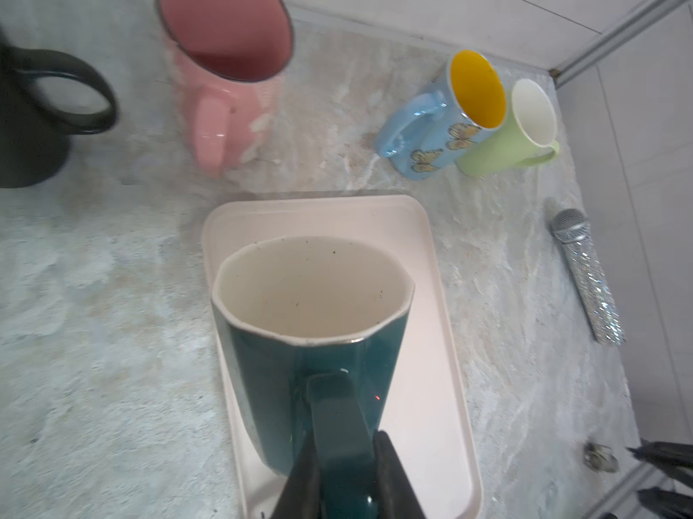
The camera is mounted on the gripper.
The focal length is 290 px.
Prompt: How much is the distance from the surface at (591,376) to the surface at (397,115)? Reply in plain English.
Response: Roughly 20.7 in.

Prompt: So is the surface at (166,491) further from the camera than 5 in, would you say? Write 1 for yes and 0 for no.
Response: 1

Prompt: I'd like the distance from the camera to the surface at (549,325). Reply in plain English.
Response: Looks like 18.4 in.

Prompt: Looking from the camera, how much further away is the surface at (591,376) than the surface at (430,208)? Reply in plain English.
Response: 3.7 in behind.

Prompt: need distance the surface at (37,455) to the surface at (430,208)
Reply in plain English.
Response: Roughly 17.0 in.

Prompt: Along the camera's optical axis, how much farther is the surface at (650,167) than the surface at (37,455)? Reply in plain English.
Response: 13.4 in farther.

